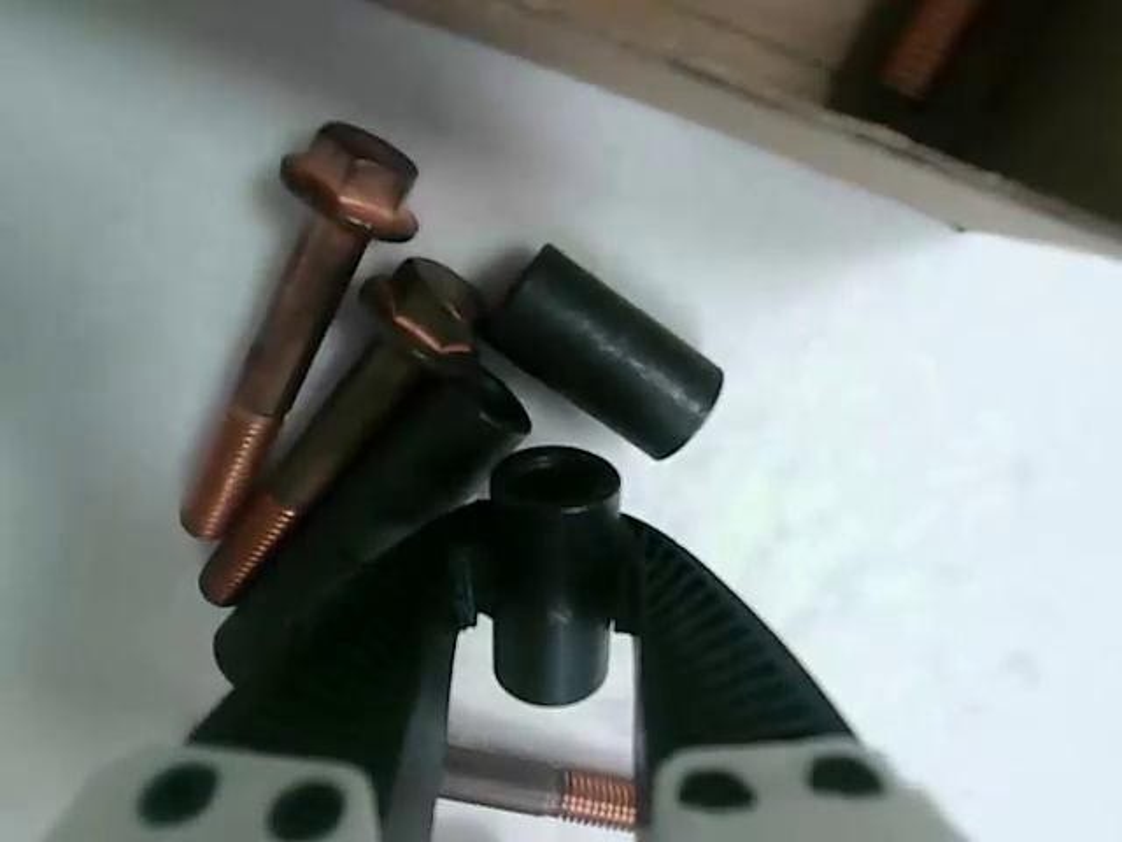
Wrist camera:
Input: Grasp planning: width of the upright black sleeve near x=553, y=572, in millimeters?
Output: Around 19mm.
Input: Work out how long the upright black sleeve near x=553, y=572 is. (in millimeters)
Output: Around 40mm.
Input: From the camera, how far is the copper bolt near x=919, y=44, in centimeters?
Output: Around 10.7cm.
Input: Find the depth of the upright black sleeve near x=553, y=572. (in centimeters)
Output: Around 11.4cm.
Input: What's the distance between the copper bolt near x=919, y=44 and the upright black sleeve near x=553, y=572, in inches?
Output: Around 3.5in.
